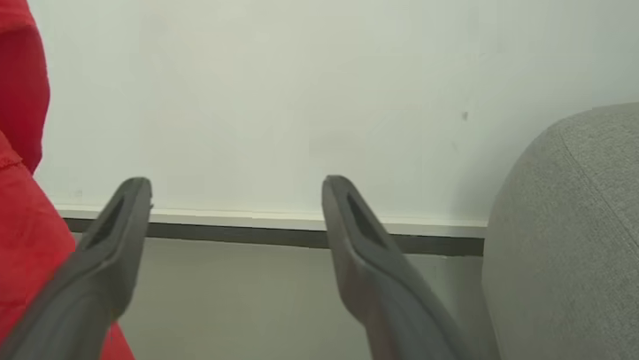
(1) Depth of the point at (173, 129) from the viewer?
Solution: Roughly 66.6 cm from the viewpoint.
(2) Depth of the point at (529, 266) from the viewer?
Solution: Roughly 41.0 cm from the viewpoint.
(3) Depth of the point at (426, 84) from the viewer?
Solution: Roughly 58.5 cm from the viewpoint.
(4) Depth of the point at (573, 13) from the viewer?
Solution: Roughly 52.3 cm from the viewpoint.
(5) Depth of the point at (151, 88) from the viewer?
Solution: Roughly 63.1 cm from the viewpoint.
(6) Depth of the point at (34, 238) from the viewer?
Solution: Roughly 18.0 cm from the viewpoint.
